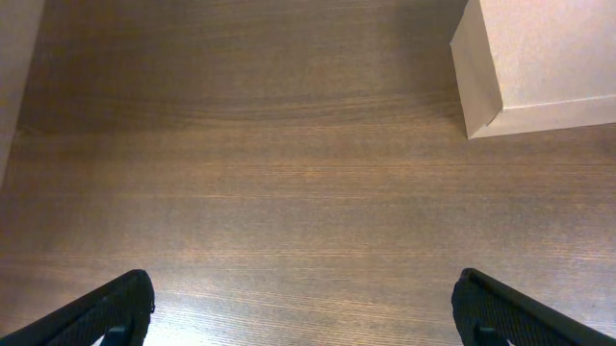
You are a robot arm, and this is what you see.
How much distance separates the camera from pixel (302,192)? 401mm
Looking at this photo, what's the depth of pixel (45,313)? 432mm
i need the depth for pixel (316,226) 389mm
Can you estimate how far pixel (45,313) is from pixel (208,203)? 281mm
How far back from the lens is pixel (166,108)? 464mm
